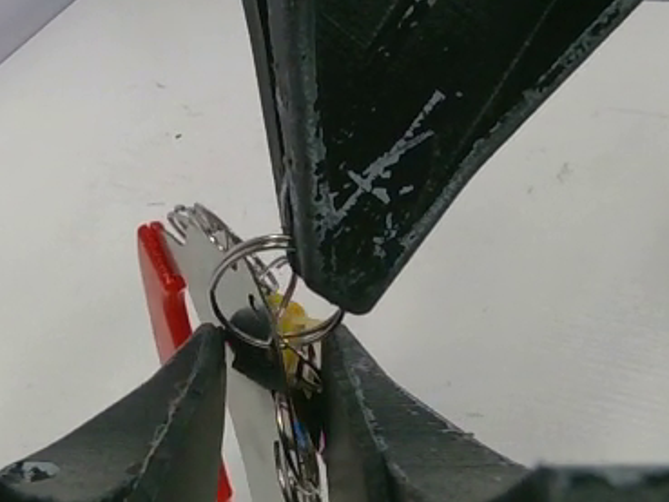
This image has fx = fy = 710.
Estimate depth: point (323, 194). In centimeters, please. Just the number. 10.6
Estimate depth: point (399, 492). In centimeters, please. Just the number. 6.4
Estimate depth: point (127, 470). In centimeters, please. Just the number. 7.2
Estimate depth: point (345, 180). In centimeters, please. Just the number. 10.6
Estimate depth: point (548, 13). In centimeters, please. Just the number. 10.6
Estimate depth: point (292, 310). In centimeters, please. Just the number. 13.7
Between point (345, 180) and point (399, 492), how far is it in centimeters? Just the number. 5.3
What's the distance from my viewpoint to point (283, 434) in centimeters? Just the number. 13.5
